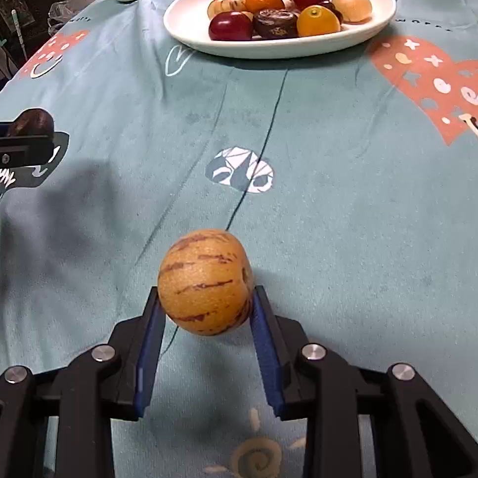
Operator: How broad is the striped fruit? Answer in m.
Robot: 0.034 m
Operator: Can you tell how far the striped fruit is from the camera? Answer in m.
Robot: 0.096 m
